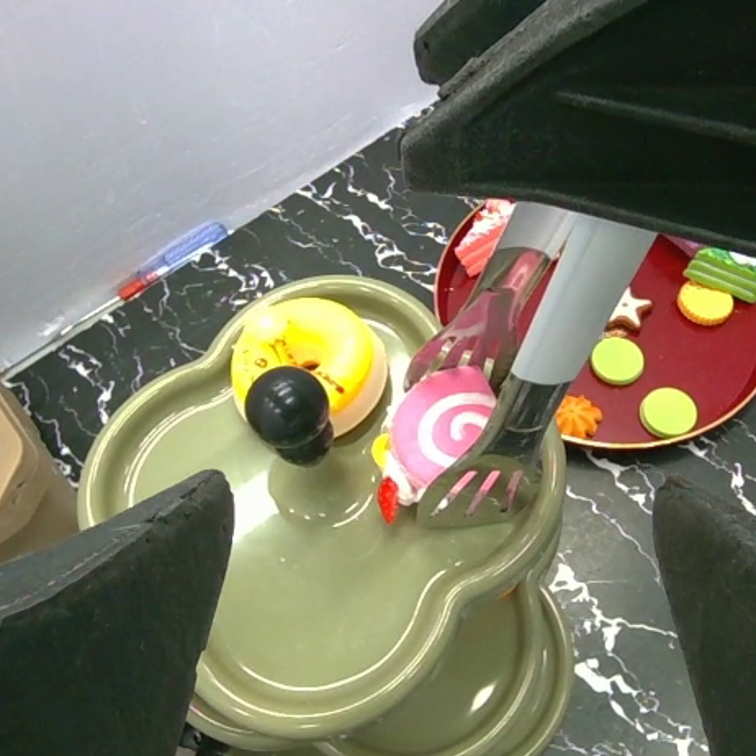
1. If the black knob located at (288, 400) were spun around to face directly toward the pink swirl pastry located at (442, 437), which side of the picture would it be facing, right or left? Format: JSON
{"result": "right"}
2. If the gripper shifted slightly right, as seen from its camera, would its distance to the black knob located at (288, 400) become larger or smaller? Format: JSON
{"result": "larger"}
